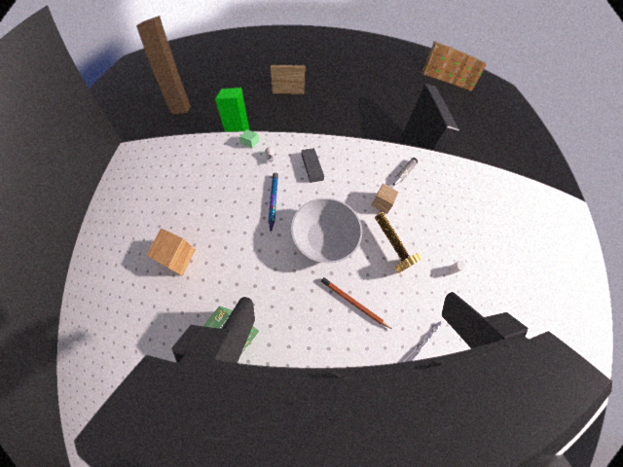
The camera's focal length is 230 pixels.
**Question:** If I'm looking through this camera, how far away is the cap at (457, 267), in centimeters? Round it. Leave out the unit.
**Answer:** 36

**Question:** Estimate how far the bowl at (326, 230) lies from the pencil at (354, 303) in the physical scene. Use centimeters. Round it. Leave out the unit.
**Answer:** 13

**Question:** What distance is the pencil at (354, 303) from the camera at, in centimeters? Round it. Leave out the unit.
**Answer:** 35

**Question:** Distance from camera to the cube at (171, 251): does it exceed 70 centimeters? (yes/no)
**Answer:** no

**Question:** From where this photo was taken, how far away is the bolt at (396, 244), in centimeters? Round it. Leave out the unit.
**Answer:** 37

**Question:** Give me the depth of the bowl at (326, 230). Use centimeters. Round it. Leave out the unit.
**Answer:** 40

